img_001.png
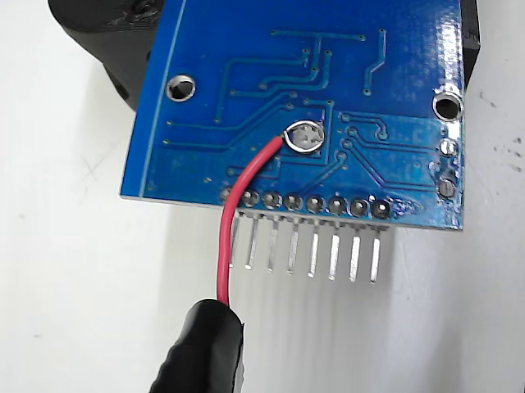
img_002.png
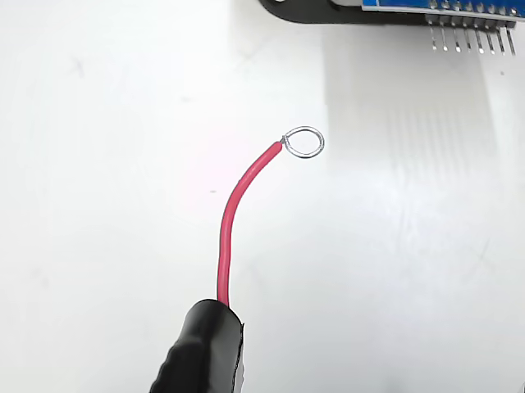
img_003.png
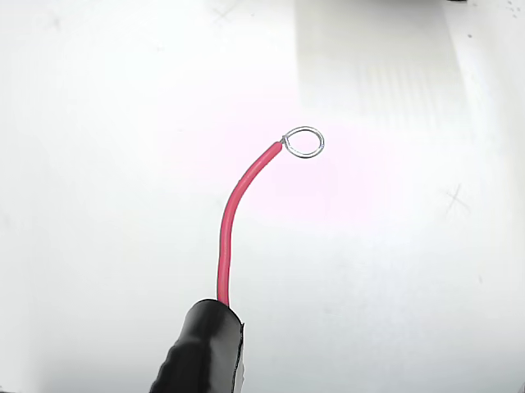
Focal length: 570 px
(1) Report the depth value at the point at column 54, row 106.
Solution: 0.281 m
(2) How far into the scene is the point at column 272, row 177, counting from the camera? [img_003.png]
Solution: 0.262 m
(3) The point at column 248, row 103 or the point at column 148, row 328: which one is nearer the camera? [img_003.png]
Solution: The point at column 148, row 328
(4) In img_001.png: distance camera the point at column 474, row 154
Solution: 0.209 m
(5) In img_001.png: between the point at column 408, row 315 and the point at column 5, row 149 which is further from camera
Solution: The point at column 5, row 149
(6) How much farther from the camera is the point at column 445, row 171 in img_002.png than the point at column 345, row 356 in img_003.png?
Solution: 0.041 m
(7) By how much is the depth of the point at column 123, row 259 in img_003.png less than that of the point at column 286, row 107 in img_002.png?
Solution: 0.044 m
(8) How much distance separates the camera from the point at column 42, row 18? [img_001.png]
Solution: 0.271 m
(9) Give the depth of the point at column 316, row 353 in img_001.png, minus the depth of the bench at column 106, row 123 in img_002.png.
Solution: -0.098 m
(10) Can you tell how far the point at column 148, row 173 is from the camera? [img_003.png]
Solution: 0.264 m
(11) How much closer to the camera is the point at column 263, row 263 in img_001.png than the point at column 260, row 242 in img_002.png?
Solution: 0.053 m
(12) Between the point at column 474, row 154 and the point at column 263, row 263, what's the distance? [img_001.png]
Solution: 0.092 m
